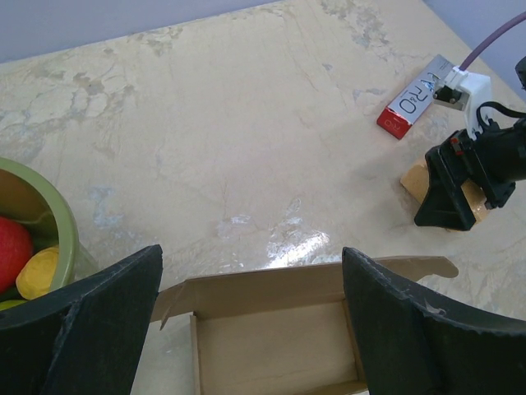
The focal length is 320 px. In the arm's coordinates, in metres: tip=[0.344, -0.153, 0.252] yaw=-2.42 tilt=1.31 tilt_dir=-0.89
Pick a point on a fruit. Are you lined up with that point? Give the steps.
Fruit: pixel (15, 239)
Going straight down, the gripper lands at: (227, 314)
Gap right in the picture: about -0.189 m
Gap up in the picture: about 0.049 m
Picture right, in the arm's axes = (cos(yaw), sin(yaw)) = (cos(-2.42), sin(-2.42)) = (-0.751, -0.661)
Picture up, in the arm's axes = (-sin(yaw), cos(yaw)) = (0.661, -0.751)
Move = gap right * picture right + gap up * picture up = -0.189 * (-0.751, -0.661) + 0.049 * (0.661, -0.751) = (0.174, 0.088) m
New position = tip + move = (0.344, -0.153) + (0.174, 0.088) = (0.518, -0.065) m
Length of the move = sqrt(0.174^2 + 0.088^2) = 0.195 m
Lined up (within 0.02 m)? 0.195 >= 0.02, so no
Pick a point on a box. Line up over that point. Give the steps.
Box: pixel (397, 118)
Going straight down, the gripper lands at: (227, 314)
Gap right in the picture: about 0.240 m
Gap up in the picture: about 0.284 m
Picture right, in the arm's axes = (cos(yaw), sin(yaw)) = (cos(-2.42), sin(-2.42)) = (-0.751, -0.661)
Picture up, in the arm's axes = (-sin(yaw), cos(yaw)) = (0.661, -0.751)
Move = gap right * picture right + gap up * picture up = 0.240 * (-0.751, -0.661) + 0.284 * (0.661, -0.751) = (0.007, -0.372) m
New position = tip + move = (0.344, -0.153) + (0.007, -0.372) = (0.351, -0.525) m
Length of the move = sqrt(0.007^2 + (-0.372)^2) = 0.372 m
Lined up before the move (within 0.02 m)? 0.372 >= 0.02, so no
